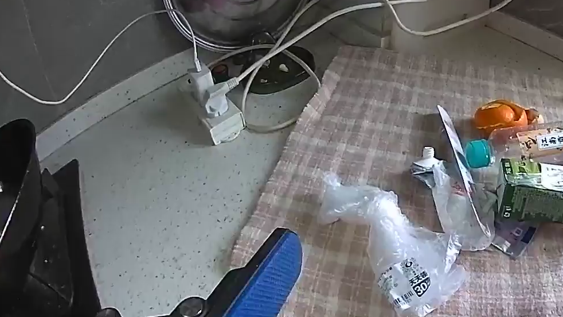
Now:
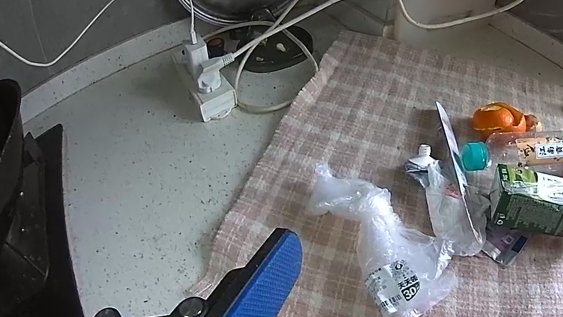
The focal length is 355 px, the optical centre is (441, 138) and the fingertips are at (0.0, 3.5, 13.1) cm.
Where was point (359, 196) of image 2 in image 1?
[366, 200]
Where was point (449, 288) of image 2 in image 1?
[460, 282]
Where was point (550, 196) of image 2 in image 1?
[554, 185]
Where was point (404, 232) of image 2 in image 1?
[412, 231]
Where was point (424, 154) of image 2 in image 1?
[428, 155]
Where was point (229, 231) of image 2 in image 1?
[245, 245]
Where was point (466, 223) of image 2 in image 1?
[473, 218]
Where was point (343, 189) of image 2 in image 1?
[351, 196]
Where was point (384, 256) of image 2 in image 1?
[394, 255]
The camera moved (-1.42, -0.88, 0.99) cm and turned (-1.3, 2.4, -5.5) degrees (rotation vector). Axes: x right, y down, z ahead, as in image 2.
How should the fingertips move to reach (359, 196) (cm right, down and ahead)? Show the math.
In image 1: (366, 200)
Lens distortion: too large to triangulate
Depth by eye: about 31.8 cm
Right of the camera: about -7.5 cm
Down from the camera: about 5.3 cm
Offset = (right, down, depth) - fingertips = (-7.5, 5.3, 31.8) - (0.0, 3.5, 13.1) = (-7.5, 1.8, 18.7) cm
Between the fingers? no
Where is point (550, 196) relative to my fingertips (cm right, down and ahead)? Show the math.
In image 1: (554, 185)
Lens distortion: small
With the camera's turn undone = (554, 185) rotated by (1.3, -2.4, 5.5) degrees = (533, 186)
Parallax in x = 533 - 550 = -17 px
Pixels from centre = 533 - 441 = 92 px
Depth = (focal length * move right - pixels from centre * move ahead) / parallax = (355 * (-1.42) - 92 * 0.99) / (-17) = (-504.1 - 91.08) / (-17) = -595.18 / (-17) = 35.0 cm
Right of the camera: about 11.2 cm
Down from the camera: about 5.9 cm
Offset = (right, down, depth) - fingertips = (11.2, 5.9, 35.0) - (0.0, 3.5, 13.1) = (11.2, 2.4, 21.9) cm
Between the fingers? no
